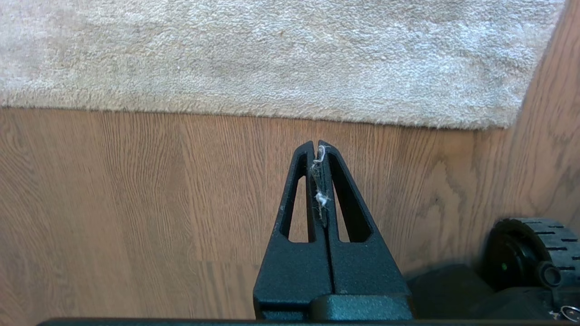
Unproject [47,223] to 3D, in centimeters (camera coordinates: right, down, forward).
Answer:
(-45.0, 10.3, 54.0)

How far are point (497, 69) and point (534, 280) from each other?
0.280 metres

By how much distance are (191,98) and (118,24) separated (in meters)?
0.131

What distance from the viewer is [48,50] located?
0.406 meters

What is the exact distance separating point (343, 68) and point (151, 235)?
17.40 inches

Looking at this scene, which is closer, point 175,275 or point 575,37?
point 575,37

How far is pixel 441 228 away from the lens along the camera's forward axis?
1.650ft

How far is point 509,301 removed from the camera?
12.50 inches

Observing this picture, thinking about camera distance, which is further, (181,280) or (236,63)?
(181,280)

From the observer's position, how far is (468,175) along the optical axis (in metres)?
0.460

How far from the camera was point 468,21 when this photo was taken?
0.363 m

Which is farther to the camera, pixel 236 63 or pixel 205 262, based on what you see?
pixel 205 262

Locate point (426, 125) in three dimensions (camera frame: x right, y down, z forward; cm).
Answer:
(18.9, -6.0, 40.3)

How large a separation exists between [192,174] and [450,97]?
40.1 centimetres

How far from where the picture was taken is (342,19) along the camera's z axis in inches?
14.64

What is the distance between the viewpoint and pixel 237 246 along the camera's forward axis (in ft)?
1.767

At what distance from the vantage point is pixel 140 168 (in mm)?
484

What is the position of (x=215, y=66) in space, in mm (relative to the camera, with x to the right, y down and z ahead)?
(-103, -141, 403)

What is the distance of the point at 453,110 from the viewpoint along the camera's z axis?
39.2 cm

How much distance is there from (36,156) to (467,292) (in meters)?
0.702

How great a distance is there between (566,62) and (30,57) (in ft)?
2.425
